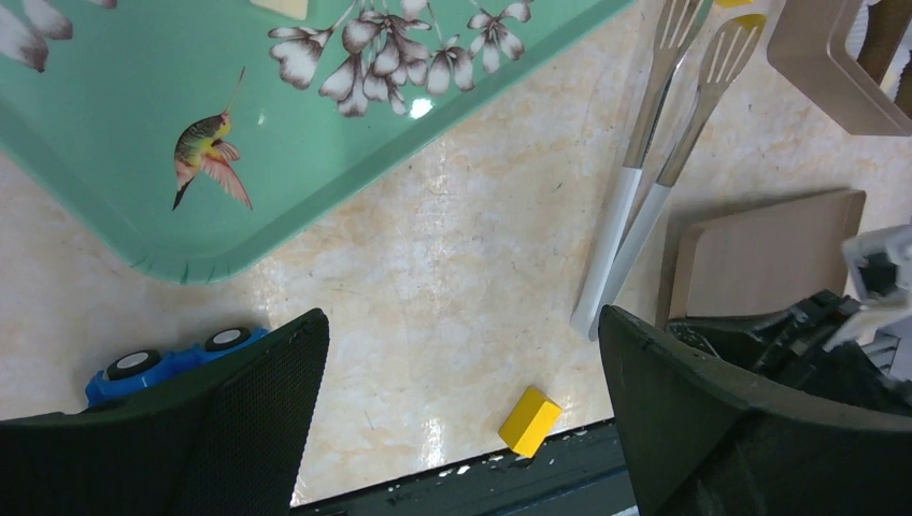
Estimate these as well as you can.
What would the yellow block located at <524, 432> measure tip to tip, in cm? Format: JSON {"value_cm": 5.2}
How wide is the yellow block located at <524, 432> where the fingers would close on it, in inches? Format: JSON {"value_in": 1.4}
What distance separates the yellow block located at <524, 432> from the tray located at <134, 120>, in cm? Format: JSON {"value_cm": 33.9}
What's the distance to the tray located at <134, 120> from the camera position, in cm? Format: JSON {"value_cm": 23.3}
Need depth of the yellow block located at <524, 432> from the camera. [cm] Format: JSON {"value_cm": 38.2}
